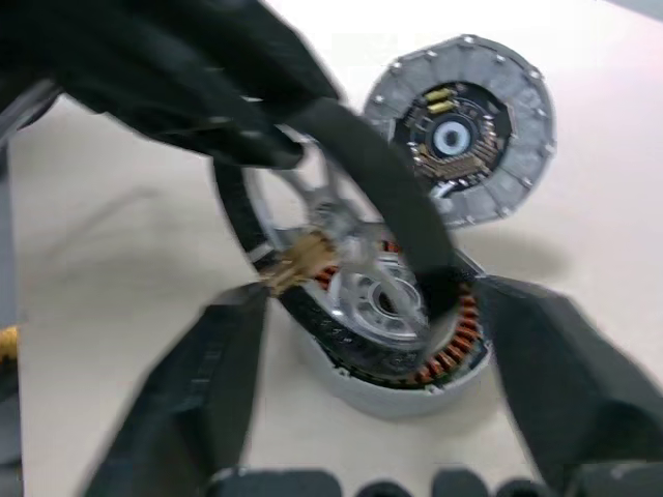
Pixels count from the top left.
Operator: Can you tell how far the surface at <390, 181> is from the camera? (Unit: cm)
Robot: 8.5 cm
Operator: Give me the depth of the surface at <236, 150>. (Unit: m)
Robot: 0.093 m
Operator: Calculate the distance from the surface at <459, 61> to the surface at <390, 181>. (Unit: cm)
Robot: 13.2 cm
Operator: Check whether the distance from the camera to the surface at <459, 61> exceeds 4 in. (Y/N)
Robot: Y
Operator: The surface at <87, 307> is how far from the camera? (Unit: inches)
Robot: 7.7 in
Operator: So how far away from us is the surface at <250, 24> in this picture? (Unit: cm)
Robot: 8.9 cm
